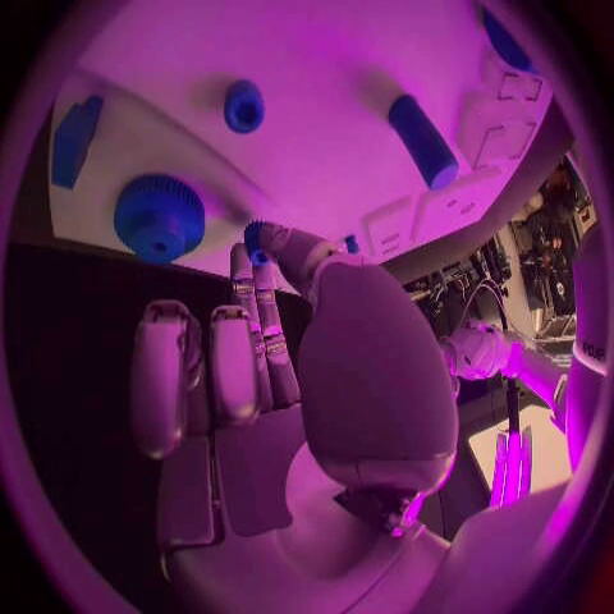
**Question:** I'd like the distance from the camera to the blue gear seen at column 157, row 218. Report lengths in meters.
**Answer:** It's 0.069 meters away.

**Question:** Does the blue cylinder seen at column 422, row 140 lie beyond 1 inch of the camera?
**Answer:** Yes.

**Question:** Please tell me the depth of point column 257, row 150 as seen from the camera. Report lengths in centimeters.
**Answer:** It's 6.7 centimeters away.

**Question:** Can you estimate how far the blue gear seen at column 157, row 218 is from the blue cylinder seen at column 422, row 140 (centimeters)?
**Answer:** approx 12.8 centimeters

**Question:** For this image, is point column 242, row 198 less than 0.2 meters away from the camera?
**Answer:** Yes.

